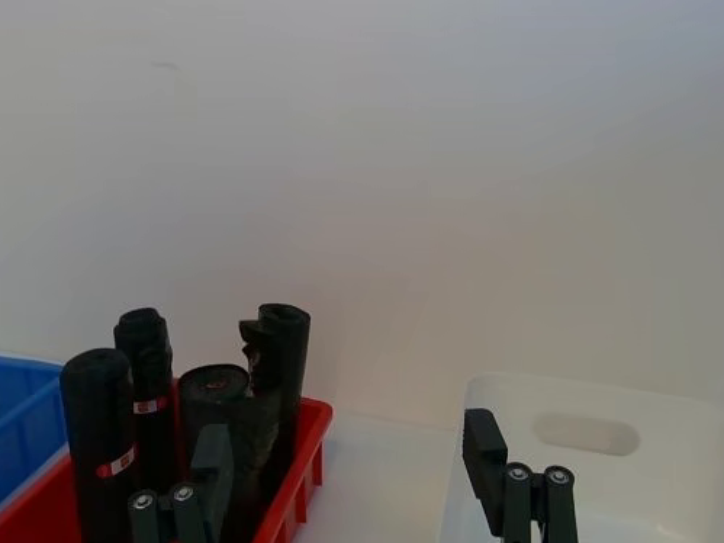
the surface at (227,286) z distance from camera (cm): 60.8
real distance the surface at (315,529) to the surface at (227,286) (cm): 26.3
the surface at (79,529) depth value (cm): 40.0
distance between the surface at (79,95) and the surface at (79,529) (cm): 41.9
